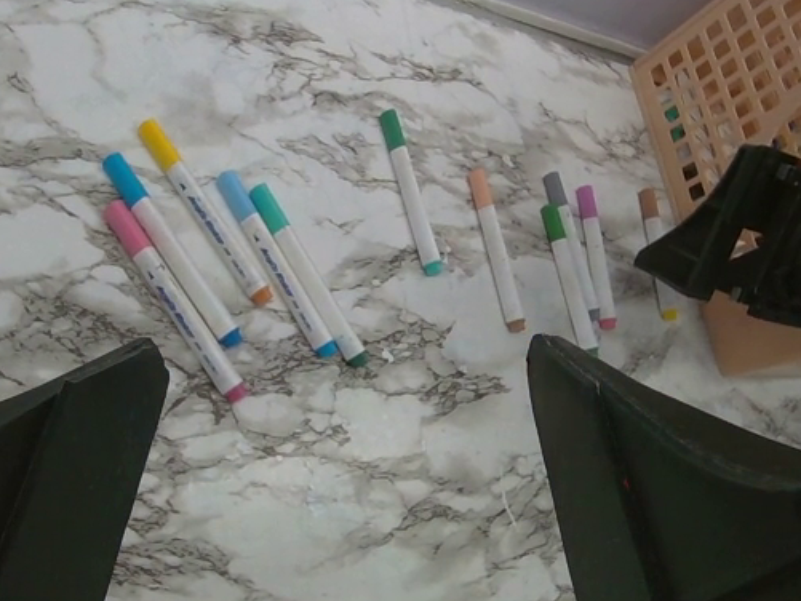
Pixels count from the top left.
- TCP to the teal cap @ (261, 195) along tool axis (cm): 19
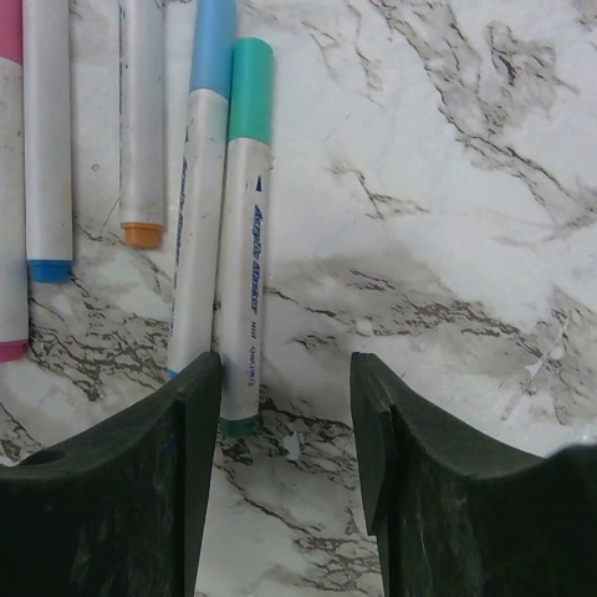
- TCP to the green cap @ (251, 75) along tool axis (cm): 7
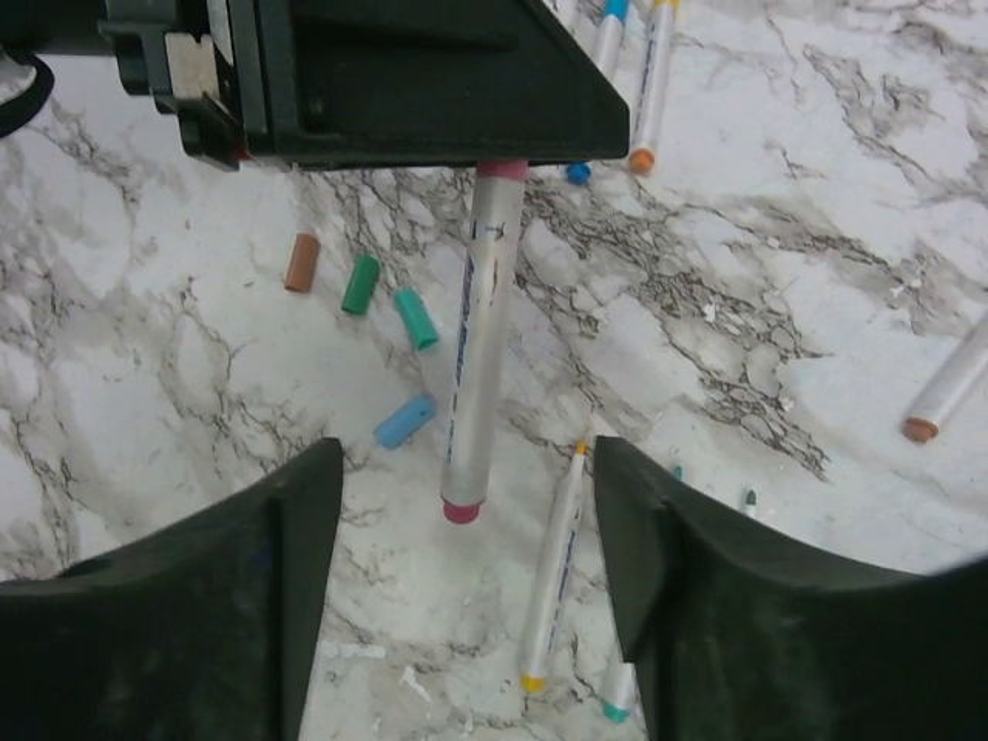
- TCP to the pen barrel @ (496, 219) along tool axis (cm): 4
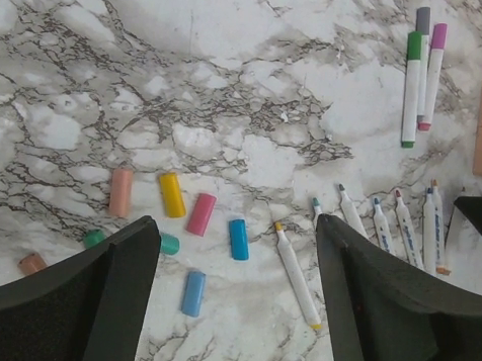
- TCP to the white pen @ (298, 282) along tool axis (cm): 7
